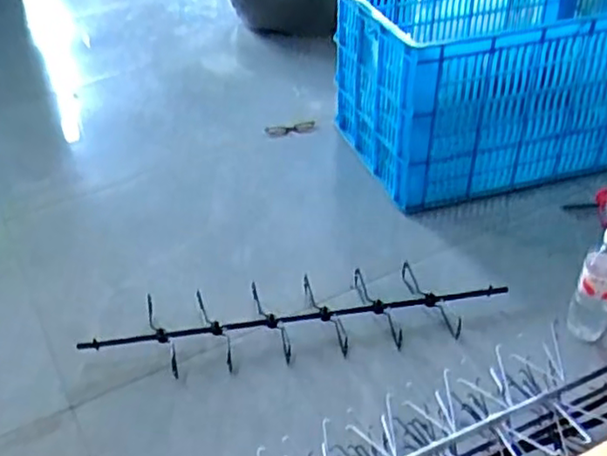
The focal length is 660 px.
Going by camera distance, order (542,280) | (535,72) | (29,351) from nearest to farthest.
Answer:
(29,351) < (542,280) < (535,72)

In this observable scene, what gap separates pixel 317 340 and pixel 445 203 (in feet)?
1.599

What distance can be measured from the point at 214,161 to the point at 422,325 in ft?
1.838

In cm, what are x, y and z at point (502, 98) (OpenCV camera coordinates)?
(39.8, -25.9, 135.0)

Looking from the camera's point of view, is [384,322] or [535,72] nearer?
[384,322]

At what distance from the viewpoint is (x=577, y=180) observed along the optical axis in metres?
1.501

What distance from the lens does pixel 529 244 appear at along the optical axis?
1.326m

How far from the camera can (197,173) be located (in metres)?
1.385

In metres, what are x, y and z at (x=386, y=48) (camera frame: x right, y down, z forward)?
(0.160, -0.345, 1.284)

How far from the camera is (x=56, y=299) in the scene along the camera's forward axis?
1.077 m

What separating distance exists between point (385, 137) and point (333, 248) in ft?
0.917

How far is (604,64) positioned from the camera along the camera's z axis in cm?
140.6

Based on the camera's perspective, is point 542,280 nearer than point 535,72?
Yes

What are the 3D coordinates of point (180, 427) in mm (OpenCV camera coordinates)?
(-182, 295, 972)

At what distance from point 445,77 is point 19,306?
0.856 meters

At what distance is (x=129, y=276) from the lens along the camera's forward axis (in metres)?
1.138

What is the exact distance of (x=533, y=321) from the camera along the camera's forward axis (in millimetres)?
1136

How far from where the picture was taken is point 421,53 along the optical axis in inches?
46.94

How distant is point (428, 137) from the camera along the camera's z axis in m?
1.311

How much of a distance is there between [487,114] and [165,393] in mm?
831

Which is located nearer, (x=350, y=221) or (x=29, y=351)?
(x=29, y=351)

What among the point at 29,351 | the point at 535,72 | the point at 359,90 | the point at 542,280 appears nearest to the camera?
the point at 29,351

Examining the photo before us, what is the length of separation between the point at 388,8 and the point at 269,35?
822 millimetres
